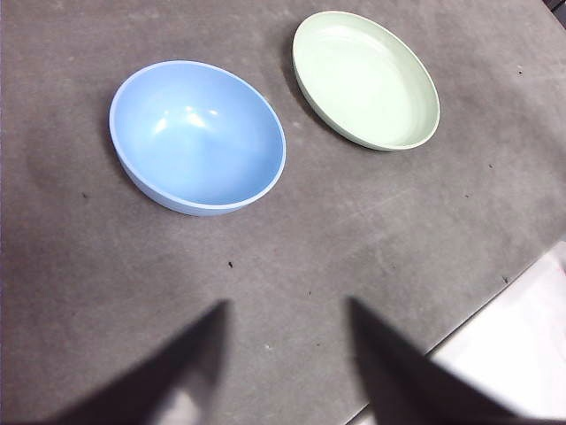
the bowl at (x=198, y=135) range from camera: 361 mm
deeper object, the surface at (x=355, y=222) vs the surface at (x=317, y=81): the surface at (x=317, y=81)
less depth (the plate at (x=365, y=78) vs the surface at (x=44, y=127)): the surface at (x=44, y=127)
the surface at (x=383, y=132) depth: 474 mm
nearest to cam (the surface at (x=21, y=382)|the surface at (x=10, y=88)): the surface at (x=21, y=382)
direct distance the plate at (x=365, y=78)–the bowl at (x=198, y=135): 249 mm
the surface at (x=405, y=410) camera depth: 76 mm
